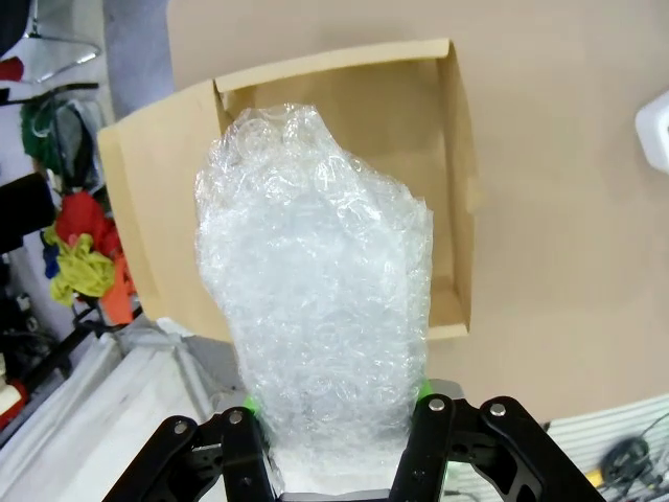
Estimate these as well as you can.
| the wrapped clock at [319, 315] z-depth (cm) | 9 |
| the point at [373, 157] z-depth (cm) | 36 |
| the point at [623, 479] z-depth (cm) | 63 |
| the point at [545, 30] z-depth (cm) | 28 |
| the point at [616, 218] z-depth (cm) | 34 |
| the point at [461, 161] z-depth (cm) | 29 |
